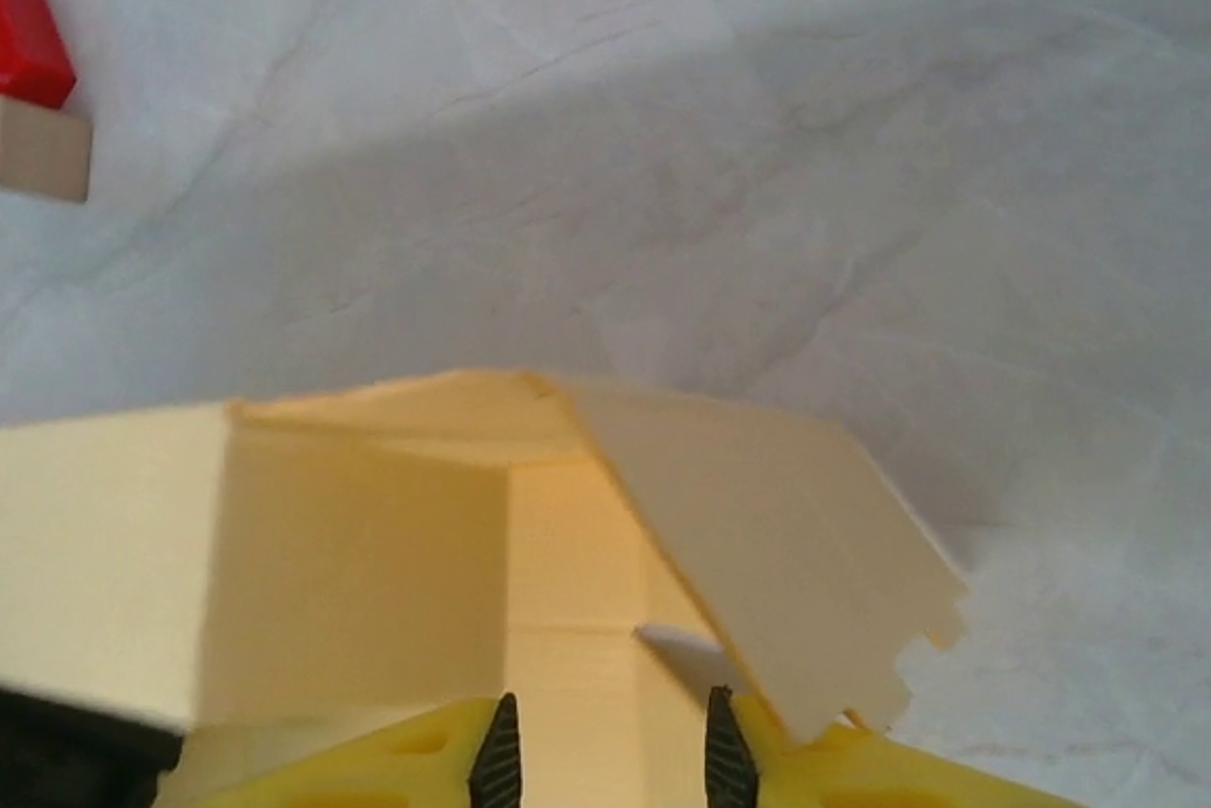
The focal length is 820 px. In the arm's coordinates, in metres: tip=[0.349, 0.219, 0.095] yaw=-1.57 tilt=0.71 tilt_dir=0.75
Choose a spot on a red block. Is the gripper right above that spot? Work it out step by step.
Red block: at (11, 49)
Spot straight below the gripper: (818, 617)
Error right in the image ≈ -0.280 m
Error up in the image ≈ 0.183 m
Image right, in the arm's axes = (cos(yaw), sin(yaw)) = (cos(-1.57), sin(-1.57)) = (0.001, -1.000)
Image up, in the arm's axes = (-sin(yaw), cos(yaw)) = (1.000, 0.001)
Move = error right · image right + error up · image up = -0.280 · (0.001, -1.000) + 0.183 · (1.000, 0.001) = (0.183, 0.280) m
New position = tip + move = (0.349, 0.219) + (0.183, 0.280) = (0.532, 0.499) m
Length of the move = √(0.183² + 0.280²) = 0.334 m
Lined up (within 0.02 m)? 0.334 ≥ 0.02, so no
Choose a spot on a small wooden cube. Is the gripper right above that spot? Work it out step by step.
Small wooden cube: at (19, 145)
Spot straight below the gripper: (818, 617)
Error right in the image ≈ -0.266 m
Error up in the image ≈ 0.144 m
Image right, in the arm's axes = (cos(yaw), sin(yaw)) = (cos(-1.57), sin(-1.57)) = (0.001, -1.000)
Image up, in the arm's axes = (-sin(yaw), cos(yaw)) = (1.000, 0.001)
Move = error right · image right + error up · image up = -0.266 · (0.001, -1.000) + 0.144 · (1.000, 0.001) = (0.144, 0.266) m
New position = tip + move = (0.349, 0.219) + (0.144, 0.266) = (0.493, 0.485) m
Length of the move = √(0.144² + 0.266²) = 0.302 m
Lined up (within 0.02 m)? 0.302 ≥ 0.02, so no
